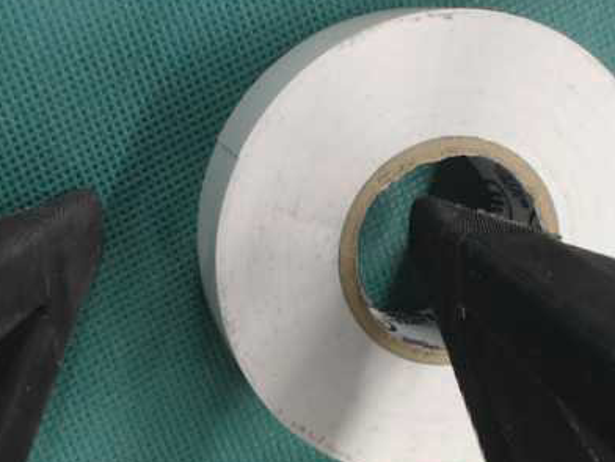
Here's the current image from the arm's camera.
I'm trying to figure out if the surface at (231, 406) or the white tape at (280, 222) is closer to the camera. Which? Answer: The white tape at (280, 222).
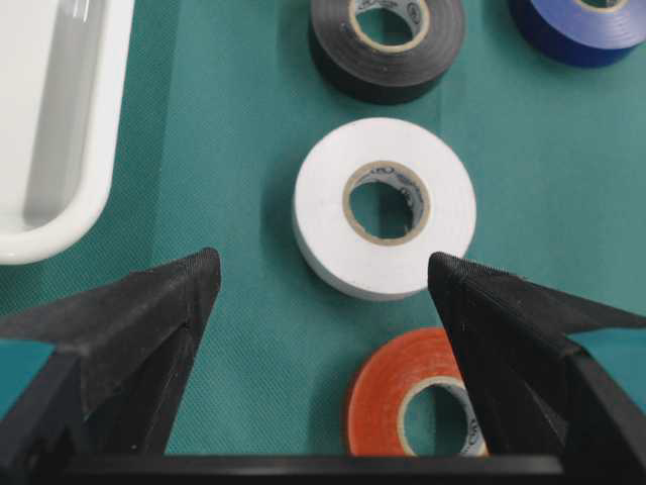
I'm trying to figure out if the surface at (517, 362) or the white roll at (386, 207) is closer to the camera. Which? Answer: The surface at (517, 362).
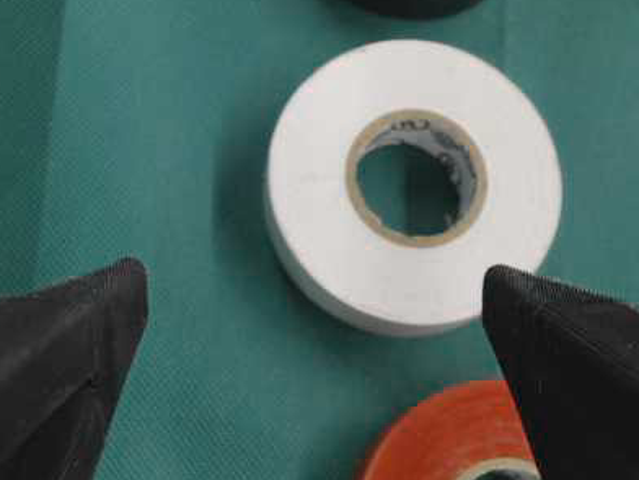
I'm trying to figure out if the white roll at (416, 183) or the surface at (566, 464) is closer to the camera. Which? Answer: The surface at (566, 464).
